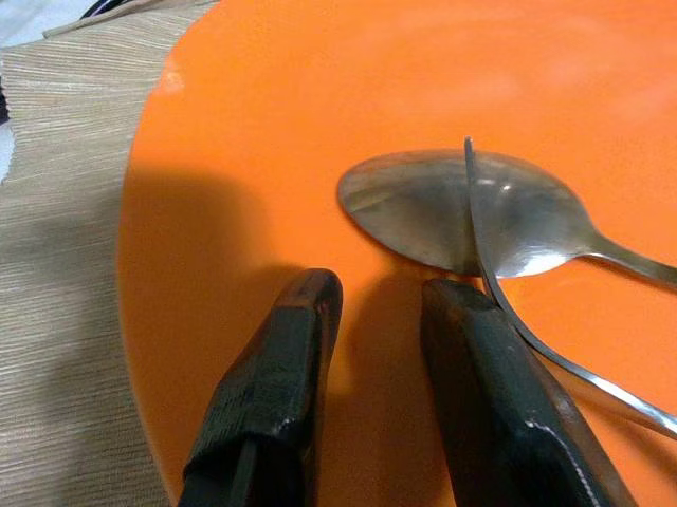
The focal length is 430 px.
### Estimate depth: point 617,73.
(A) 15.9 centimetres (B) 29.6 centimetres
A

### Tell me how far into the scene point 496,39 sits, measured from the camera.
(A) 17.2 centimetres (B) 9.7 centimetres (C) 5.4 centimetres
A

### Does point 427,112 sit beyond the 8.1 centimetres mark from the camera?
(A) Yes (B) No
A

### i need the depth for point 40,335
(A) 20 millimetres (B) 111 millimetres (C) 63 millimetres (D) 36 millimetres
B

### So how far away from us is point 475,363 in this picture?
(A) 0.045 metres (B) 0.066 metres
B

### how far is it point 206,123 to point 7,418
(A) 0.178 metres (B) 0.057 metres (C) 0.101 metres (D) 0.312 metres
C

